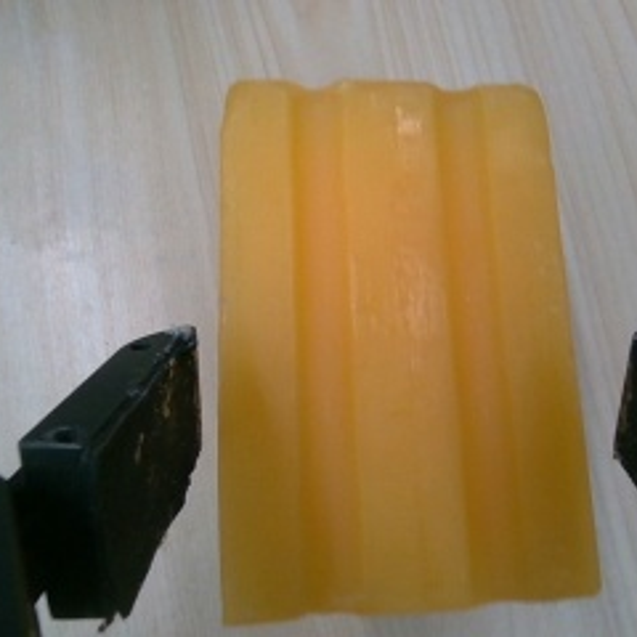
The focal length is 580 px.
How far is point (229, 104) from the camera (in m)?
0.125
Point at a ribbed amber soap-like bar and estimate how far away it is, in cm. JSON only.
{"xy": [404, 497], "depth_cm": 10.7}
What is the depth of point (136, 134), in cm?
21.0
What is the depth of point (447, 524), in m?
0.107
